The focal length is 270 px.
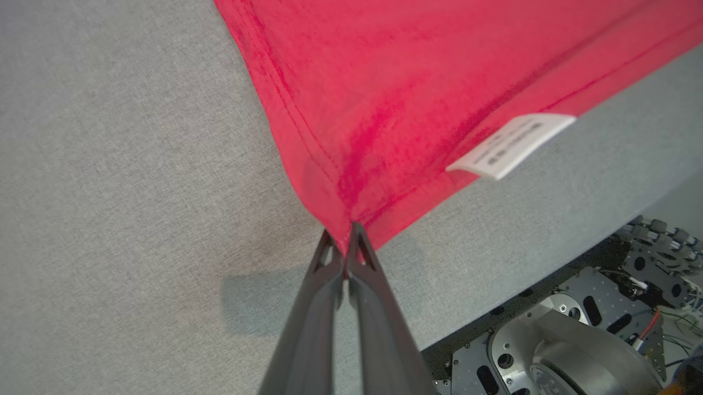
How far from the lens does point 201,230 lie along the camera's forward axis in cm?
17.9

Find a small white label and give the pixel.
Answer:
(511,145)

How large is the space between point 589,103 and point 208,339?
316 mm

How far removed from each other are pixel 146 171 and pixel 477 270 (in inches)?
9.58

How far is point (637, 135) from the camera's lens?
20.8 cm

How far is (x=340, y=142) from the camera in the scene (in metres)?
0.173

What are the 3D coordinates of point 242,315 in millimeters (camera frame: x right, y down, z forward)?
(-74, 85, 186)

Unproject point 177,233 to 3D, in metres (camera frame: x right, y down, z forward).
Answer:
(-0.114, 0.028, 0.178)

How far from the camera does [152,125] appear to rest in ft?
0.576

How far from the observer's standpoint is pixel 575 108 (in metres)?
0.186

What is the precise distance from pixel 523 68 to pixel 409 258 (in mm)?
154

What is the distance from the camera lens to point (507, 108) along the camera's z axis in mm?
182

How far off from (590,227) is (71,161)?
0.386 m

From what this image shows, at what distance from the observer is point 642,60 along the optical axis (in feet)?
0.616

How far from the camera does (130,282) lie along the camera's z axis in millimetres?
179
